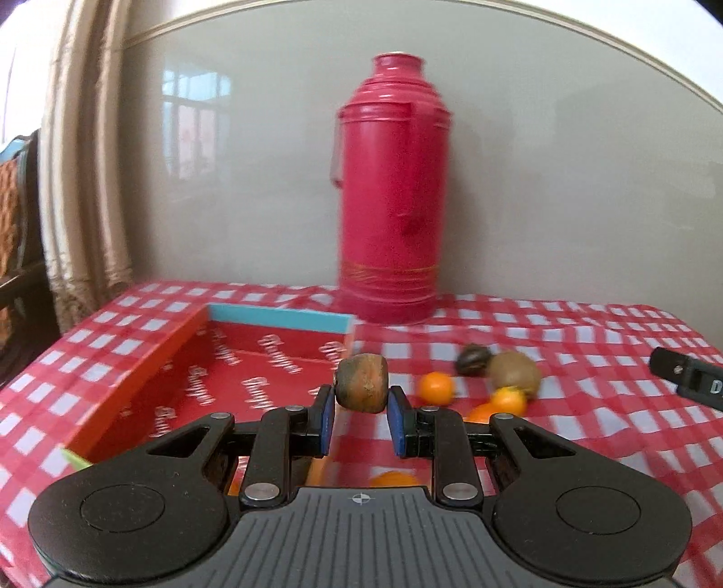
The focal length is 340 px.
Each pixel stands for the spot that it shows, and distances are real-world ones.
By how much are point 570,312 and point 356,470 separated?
465mm

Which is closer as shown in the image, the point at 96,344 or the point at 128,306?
the point at 96,344

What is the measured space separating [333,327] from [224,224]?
36.5 centimetres

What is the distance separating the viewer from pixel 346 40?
424 mm

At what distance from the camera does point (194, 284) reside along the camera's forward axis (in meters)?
0.558

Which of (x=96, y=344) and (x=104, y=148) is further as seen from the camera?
(x=104, y=148)

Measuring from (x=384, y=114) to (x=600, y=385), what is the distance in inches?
15.85

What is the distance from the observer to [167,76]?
45.5 cm

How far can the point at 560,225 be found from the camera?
1.684 ft

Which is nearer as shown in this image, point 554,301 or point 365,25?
point 365,25

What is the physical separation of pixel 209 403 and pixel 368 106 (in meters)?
0.366

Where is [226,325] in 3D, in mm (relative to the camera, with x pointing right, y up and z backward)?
(-150, -15, -356)

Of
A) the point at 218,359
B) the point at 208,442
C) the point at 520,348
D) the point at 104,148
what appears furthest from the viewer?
the point at 104,148

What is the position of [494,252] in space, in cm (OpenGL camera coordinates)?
(22.9, 10.4, -54.6)

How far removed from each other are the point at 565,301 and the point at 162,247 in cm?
79.4

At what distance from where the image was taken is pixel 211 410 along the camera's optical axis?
27.5 cm

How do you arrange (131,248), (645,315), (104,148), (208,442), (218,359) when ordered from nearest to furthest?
1. (208,442)
2. (218,359)
3. (104,148)
4. (645,315)
5. (131,248)

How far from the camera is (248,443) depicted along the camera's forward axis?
0.091 m

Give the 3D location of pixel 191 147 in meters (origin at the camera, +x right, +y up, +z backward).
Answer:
(-0.316, 0.307, -0.515)

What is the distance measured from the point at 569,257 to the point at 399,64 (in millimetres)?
439

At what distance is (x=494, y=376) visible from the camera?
0.308 meters

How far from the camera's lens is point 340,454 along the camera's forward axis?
248mm

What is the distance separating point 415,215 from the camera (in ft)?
1.249
